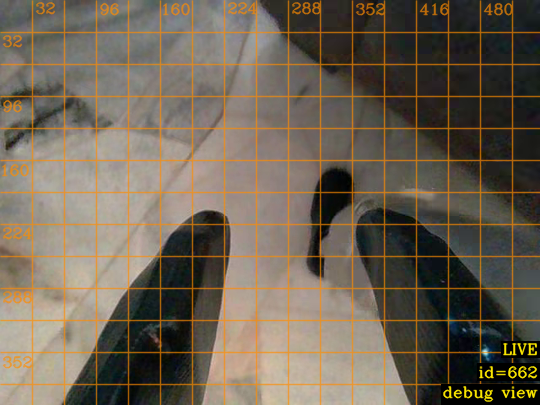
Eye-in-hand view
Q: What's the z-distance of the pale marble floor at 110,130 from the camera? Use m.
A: About 0.640 m.
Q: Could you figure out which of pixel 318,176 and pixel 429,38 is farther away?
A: Pixel 318,176.
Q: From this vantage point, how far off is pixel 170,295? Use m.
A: About 0.062 m.
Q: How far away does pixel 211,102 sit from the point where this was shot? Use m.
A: About 0.634 m.
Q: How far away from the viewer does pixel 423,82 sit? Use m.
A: About 0.300 m.
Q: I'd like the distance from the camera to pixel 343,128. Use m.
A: About 0.628 m.
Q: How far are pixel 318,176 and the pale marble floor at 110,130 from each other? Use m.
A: About 0.398 m.
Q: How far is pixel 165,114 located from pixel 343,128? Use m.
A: About 0.331 m.
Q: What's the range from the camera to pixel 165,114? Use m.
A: About 0.637 m.
